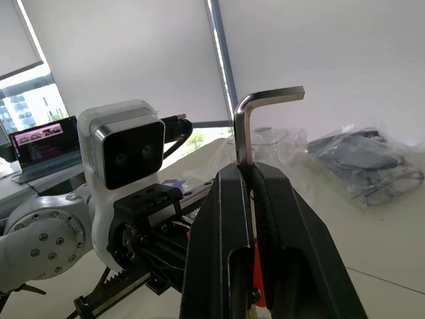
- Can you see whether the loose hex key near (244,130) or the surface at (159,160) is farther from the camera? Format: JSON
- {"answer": "surface at (159,160)"}
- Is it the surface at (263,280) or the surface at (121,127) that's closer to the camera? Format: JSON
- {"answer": "surface at (263,280)"}
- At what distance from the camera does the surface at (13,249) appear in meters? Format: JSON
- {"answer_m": 0.185}
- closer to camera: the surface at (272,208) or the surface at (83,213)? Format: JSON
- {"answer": "surface at (272,208)"}
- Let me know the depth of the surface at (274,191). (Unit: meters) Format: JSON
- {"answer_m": 0.074}
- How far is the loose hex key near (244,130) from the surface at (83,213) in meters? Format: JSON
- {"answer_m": 0.173}
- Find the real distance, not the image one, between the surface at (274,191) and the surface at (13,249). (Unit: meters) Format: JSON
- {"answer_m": 0.200}
